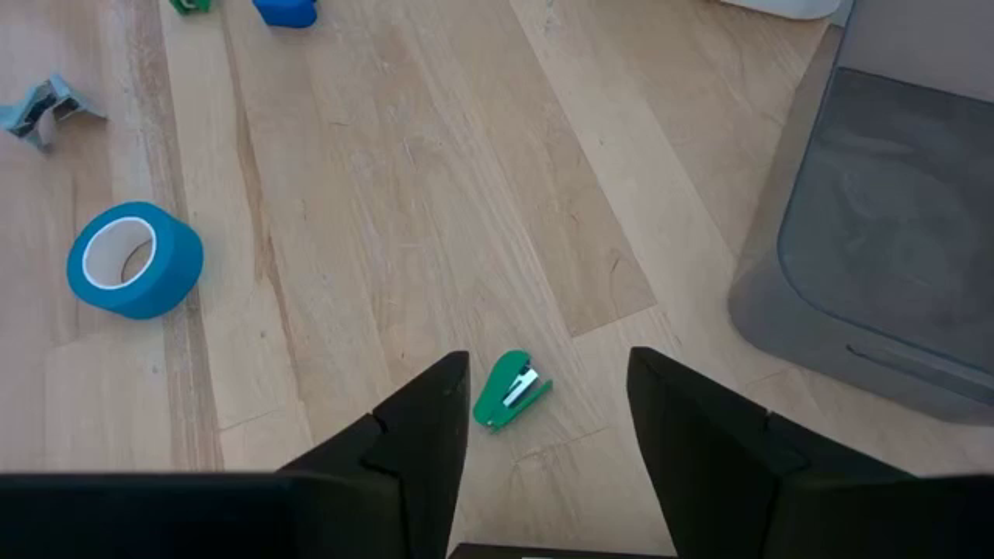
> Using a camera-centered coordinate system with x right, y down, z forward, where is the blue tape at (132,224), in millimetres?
-207, -32, 281
